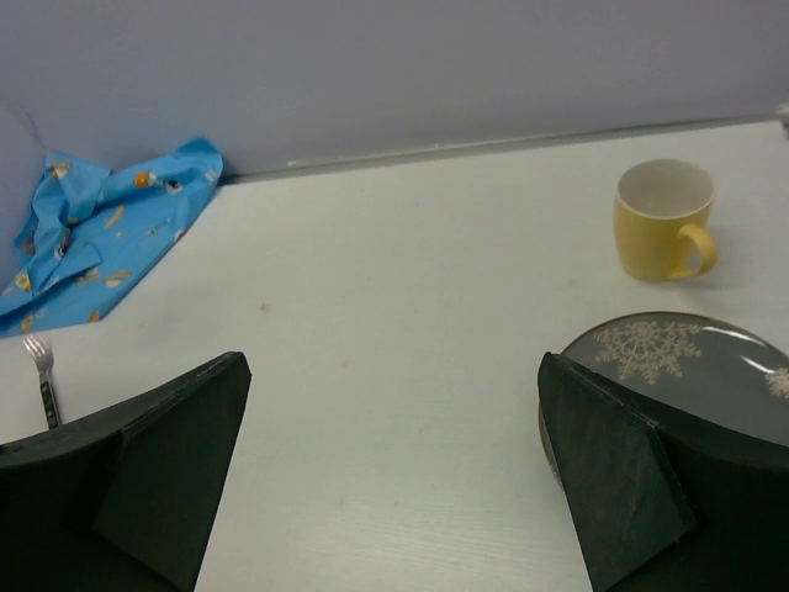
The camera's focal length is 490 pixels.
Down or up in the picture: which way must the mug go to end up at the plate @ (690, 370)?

down

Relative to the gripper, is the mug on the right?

yes

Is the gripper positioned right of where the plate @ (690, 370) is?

no

